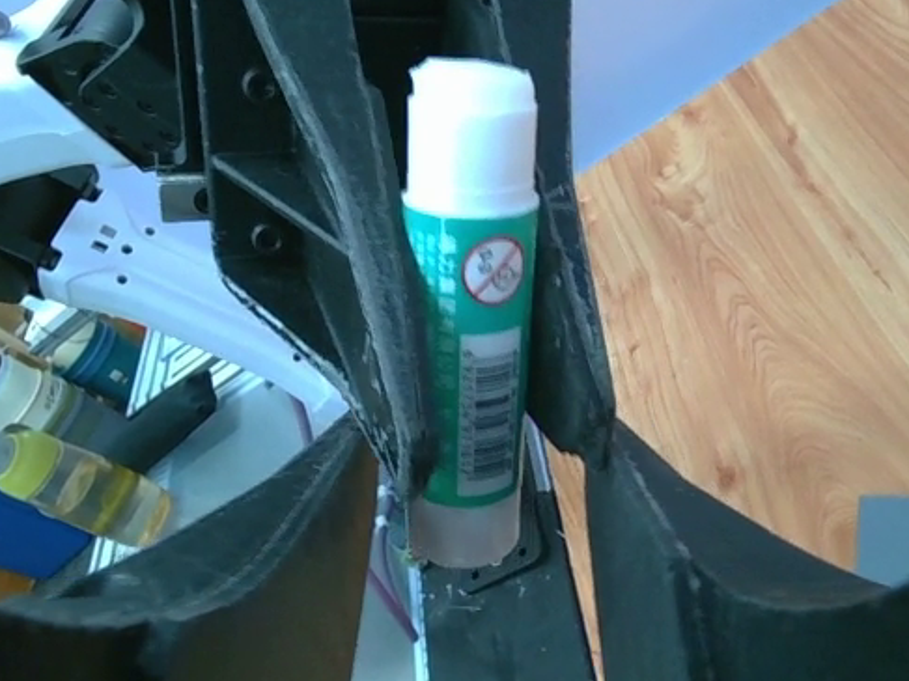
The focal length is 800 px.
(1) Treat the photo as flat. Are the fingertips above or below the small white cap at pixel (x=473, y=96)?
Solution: Below.
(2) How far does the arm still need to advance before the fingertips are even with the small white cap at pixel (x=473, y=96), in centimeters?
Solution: 0.6 centimeters.
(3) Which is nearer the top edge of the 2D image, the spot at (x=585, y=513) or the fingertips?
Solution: The fingertips.
